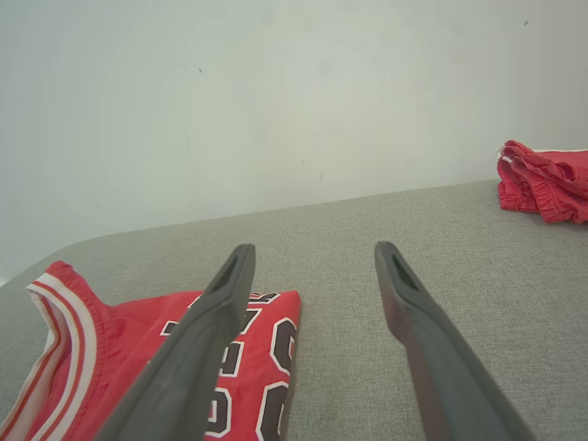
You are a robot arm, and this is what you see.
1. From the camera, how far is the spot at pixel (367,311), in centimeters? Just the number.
24.0
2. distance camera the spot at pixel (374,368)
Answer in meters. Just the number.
0.195
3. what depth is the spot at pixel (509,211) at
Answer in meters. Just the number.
0.319
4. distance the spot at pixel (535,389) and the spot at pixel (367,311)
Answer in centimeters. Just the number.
12.1
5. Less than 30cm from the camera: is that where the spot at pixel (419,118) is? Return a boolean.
false
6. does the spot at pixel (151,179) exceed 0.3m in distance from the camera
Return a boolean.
true
